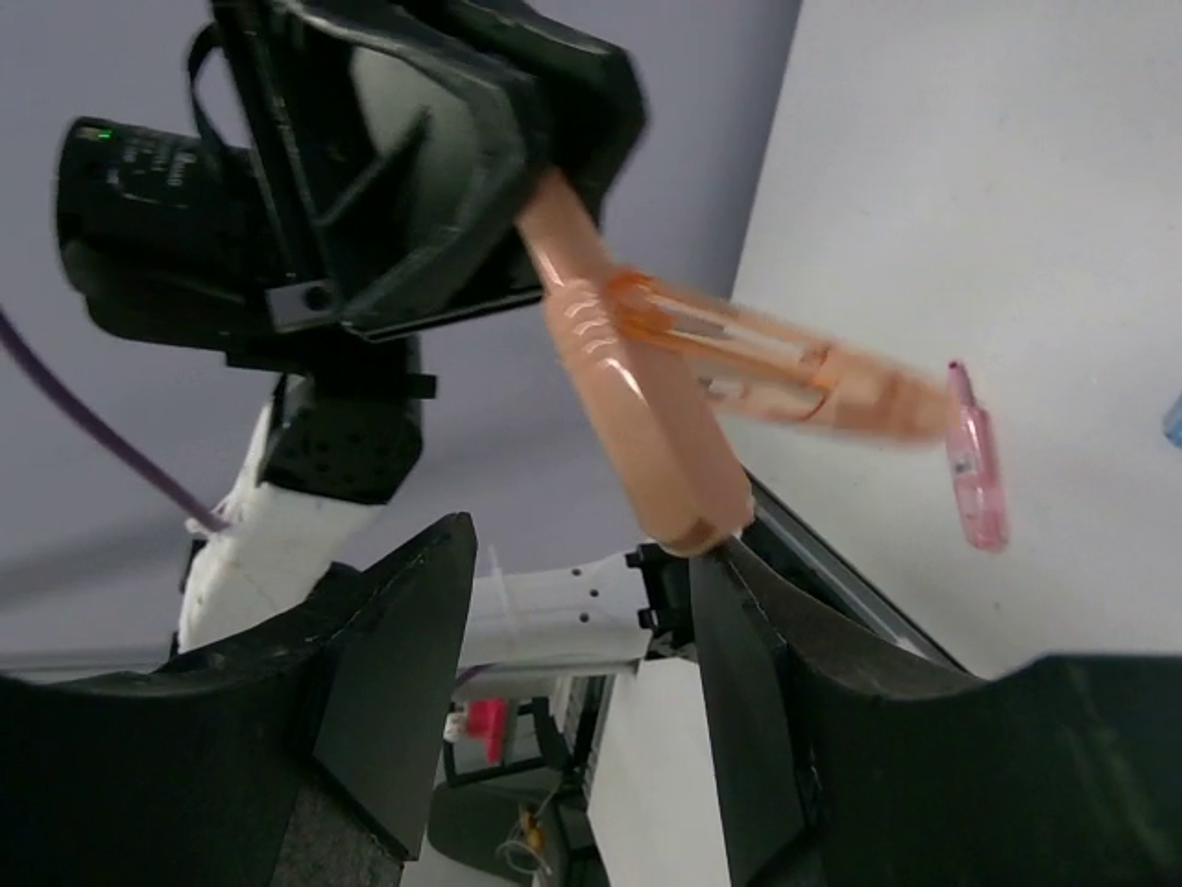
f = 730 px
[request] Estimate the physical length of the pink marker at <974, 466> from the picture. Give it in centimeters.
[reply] 11.7
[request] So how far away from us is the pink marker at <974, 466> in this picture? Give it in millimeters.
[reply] 425
